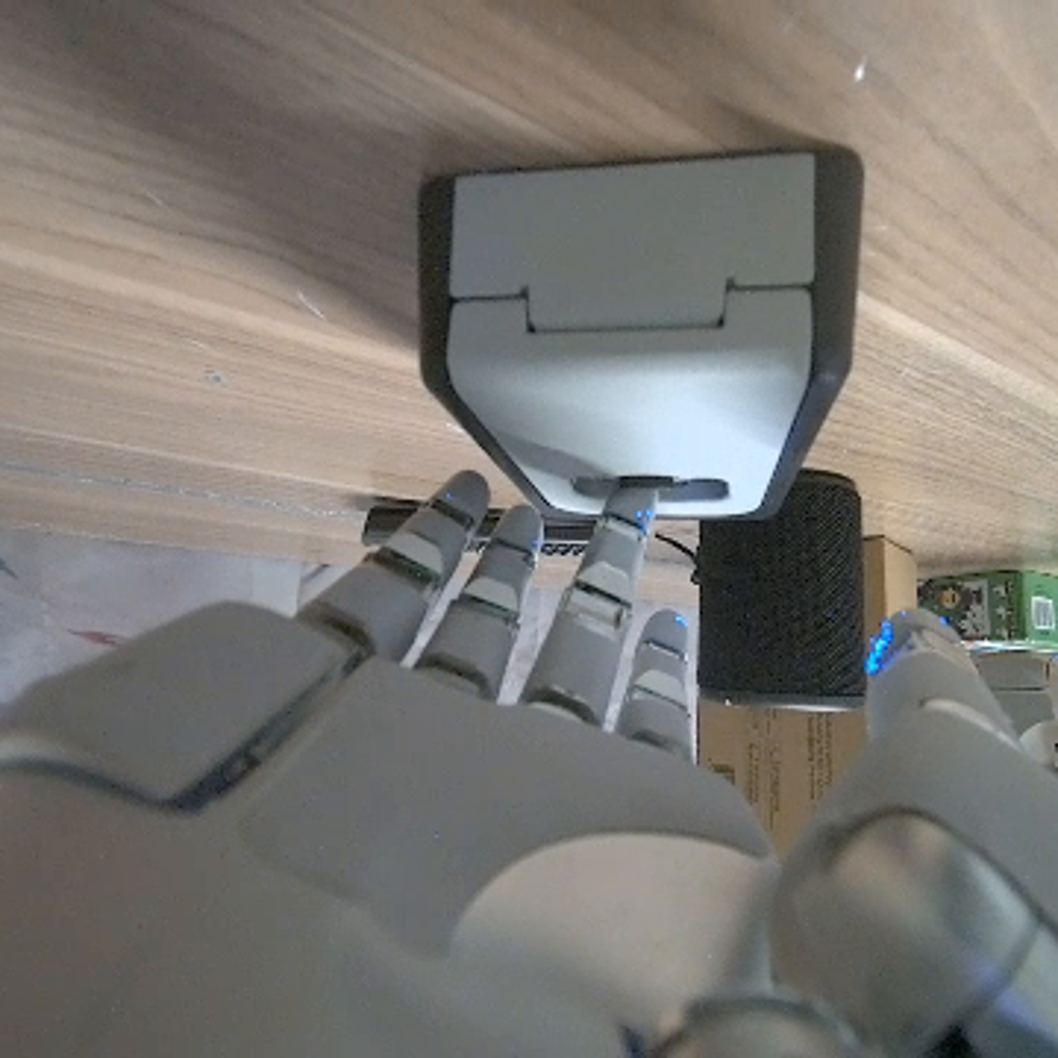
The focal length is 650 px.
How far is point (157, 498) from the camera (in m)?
0.42
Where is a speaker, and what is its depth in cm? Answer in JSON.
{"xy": [780, 562], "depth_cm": 30.1}
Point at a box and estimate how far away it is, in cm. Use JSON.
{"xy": [1009, 606], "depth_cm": 53.6}
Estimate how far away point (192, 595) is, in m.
0.61
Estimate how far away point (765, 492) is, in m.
0.19
